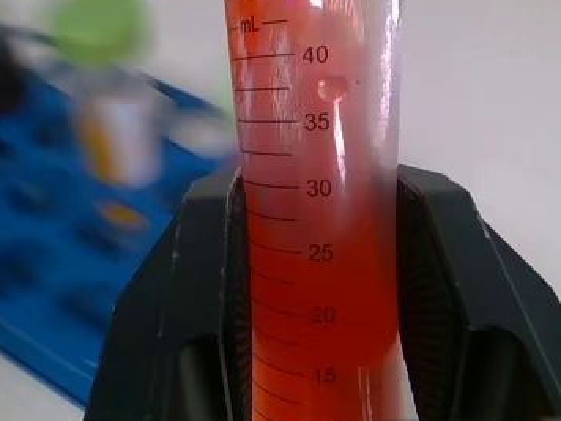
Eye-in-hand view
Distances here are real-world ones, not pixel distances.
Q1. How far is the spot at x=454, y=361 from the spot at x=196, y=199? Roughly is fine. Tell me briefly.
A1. Approximately 0.04 m.

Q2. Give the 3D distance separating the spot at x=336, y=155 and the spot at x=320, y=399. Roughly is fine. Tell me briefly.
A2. Looks like 0.04 m.

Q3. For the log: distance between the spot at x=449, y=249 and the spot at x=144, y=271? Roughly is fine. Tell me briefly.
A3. I'd say 0.04 m.

